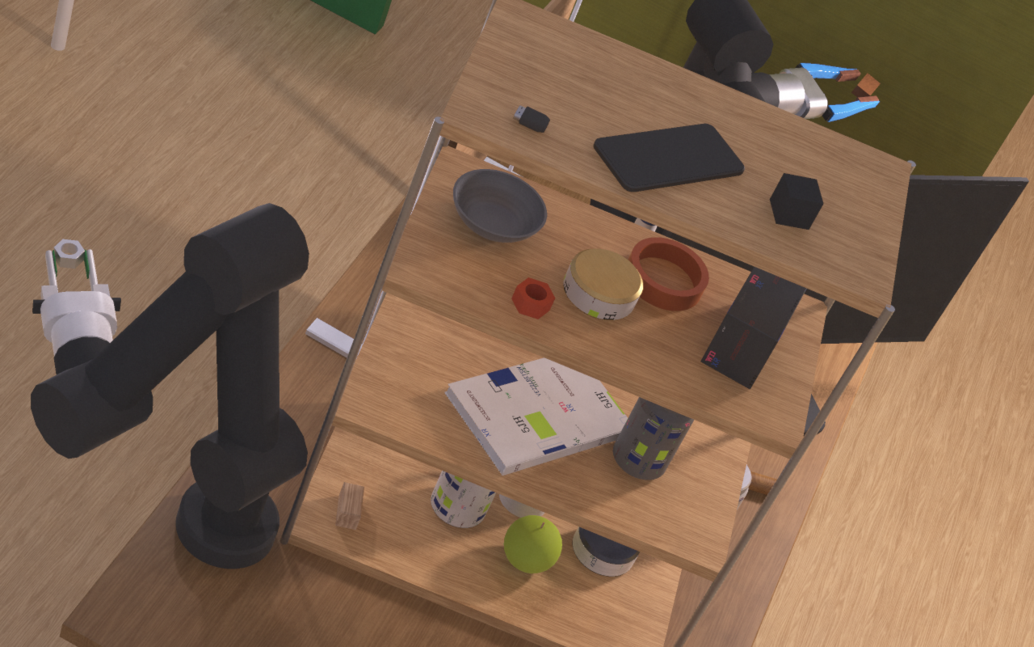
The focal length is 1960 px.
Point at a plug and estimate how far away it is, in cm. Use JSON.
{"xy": [531, 119], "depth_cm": 198.0}
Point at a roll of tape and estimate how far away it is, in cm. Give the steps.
Pixel: (678, 258)
Edges: (629, 255), (703, 292)
Span in pixels = sqrt((703 - 629)^2 + (292 - 255)^2) = 83 px
Physical span: about 9.3 cm
Depth = focal length * physical span / span in pixels = 1960 * 9.3 / 83 = 219.6 cm
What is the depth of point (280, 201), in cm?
376.8
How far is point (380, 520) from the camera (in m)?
2.46
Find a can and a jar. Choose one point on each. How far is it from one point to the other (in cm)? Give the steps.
Can: pixel (603, 284), depth: about 215.4 cm
Jar: pixel (649, 440), depth: about 228.3 cm
Offset across the image: about 18.9 cm
Depth offset = 228.3 - 215.4 = 12.9 cm
Total distance = sqrt(offset across the image^2 + depth offset^2) = sqrt(18.9^2 + 12.9^2) = 22.9 cm
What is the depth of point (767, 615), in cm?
341.7
